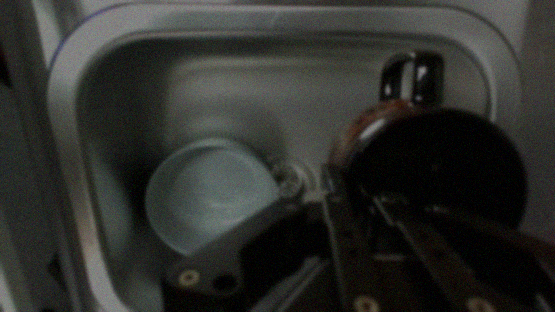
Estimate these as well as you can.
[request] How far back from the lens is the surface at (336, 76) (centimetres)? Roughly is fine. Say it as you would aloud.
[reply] forty-three centimetres
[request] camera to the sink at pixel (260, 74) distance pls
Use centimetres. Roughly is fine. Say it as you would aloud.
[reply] forty-three centimetres
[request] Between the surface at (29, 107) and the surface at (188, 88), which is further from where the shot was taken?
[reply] the surface at (188, 88)
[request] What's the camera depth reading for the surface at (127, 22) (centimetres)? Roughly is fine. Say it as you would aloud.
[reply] twenty-eight centimetres
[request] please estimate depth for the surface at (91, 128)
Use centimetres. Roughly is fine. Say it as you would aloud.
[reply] thirty-five centimetres
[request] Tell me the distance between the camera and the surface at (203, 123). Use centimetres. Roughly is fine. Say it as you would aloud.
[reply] forty-five centimetres
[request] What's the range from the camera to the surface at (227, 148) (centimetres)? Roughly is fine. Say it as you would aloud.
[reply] forty-six centimetres
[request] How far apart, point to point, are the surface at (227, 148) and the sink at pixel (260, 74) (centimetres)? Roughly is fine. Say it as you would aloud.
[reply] twelve centimetres
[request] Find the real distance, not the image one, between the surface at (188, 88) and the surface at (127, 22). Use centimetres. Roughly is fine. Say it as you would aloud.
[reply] fifteen centimetres
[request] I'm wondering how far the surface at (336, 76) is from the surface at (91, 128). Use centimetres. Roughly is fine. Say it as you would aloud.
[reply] thirty centimetres
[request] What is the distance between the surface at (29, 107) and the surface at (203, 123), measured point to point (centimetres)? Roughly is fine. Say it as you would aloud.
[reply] nineteen centimetres
